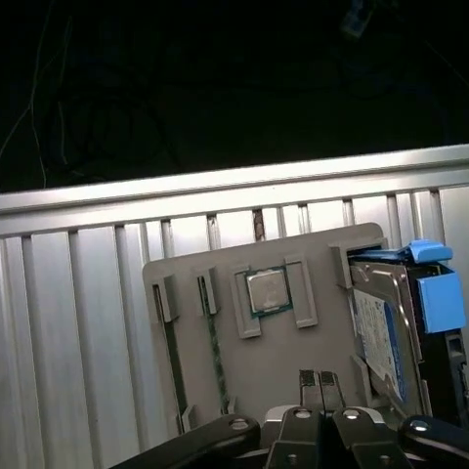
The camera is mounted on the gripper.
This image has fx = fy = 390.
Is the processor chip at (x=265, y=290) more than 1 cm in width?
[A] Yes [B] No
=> A
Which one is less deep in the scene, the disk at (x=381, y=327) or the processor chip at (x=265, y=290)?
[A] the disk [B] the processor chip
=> A
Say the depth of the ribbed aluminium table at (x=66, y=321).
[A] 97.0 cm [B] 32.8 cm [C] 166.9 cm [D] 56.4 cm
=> B
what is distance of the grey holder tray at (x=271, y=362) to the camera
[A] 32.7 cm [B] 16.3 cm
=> A
